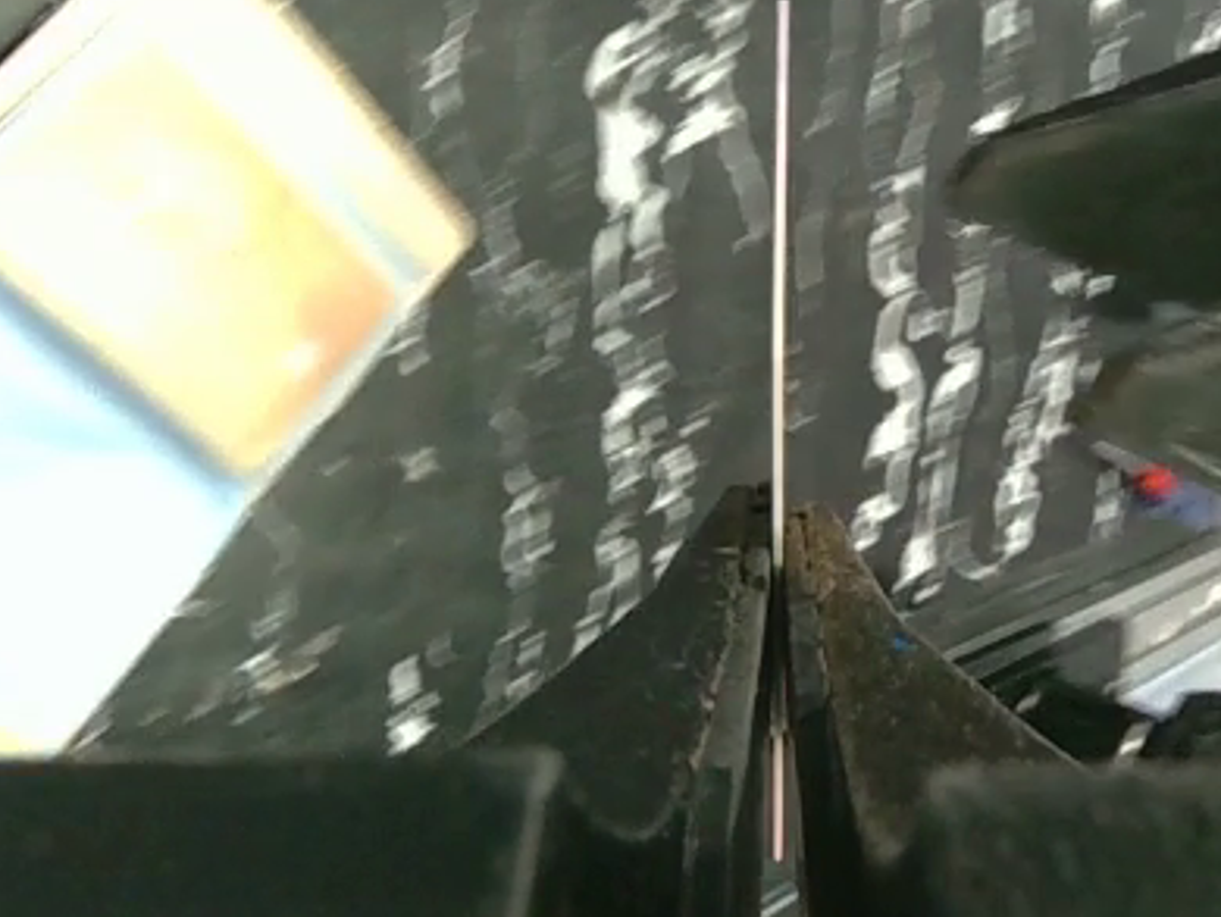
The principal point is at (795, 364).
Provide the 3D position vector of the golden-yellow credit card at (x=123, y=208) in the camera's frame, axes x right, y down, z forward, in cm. [-13.7, -3.2, 27.4]
